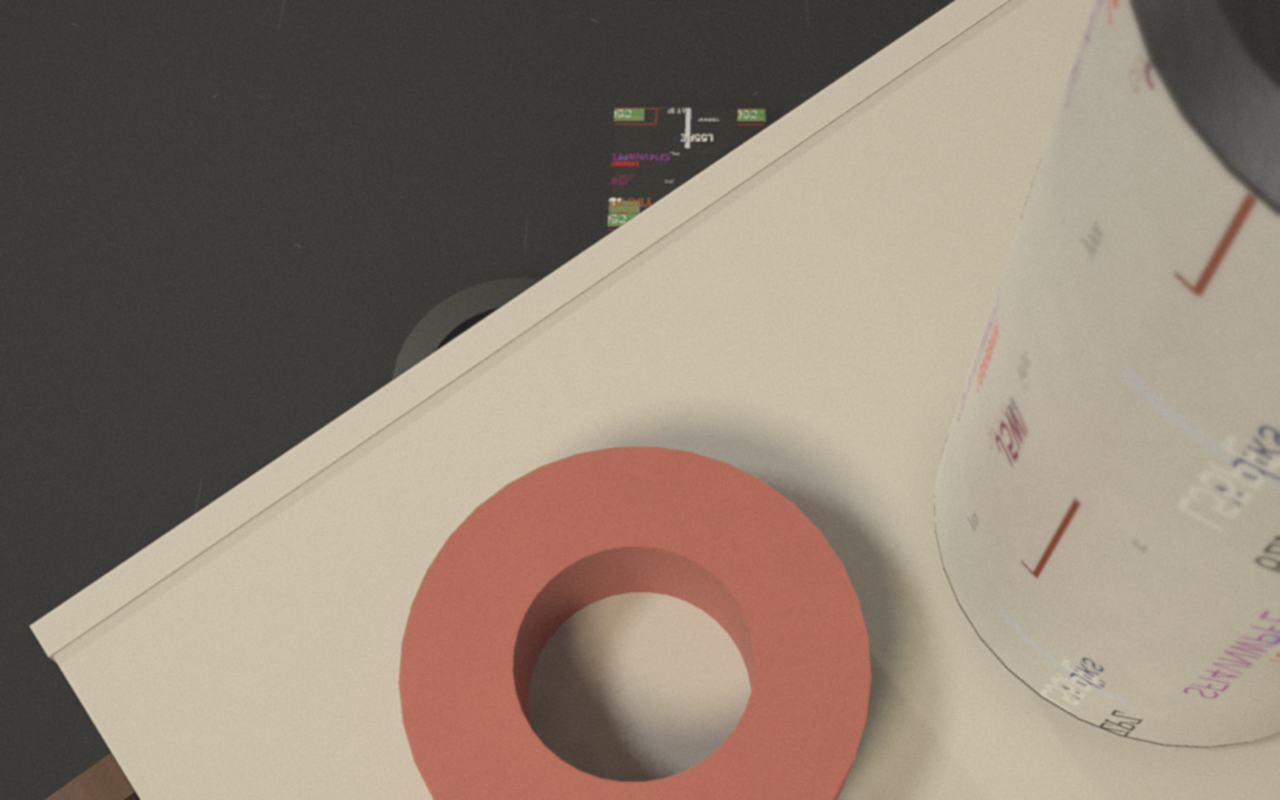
[INFO] the spot at pixel (x=1096, y=106) z-depth: 12.7 cm
[INFO] extra camera distance the spot at pixel (x=618, y=164) compared to the spot at pixel (x=132, y=679): 47.1 cm
[INFO] the spot at pixel (x=1089, y=216) depth (from camera): 13.3 cm
[INFO] the spot at pixel (x=991, y=210) depth estimate: 24.7 cm
[INFO] viewer distance to the spot at pixel (x=7, y=230): 72.2 cm
[INFO] lens-to-spot at pixel (x=895, y=345) distance: 23.7 cm
[INFO] direct distance the spot at pixel (x=7, y=230)–the spot at pixel (x=618, y=164): 30.0 cm
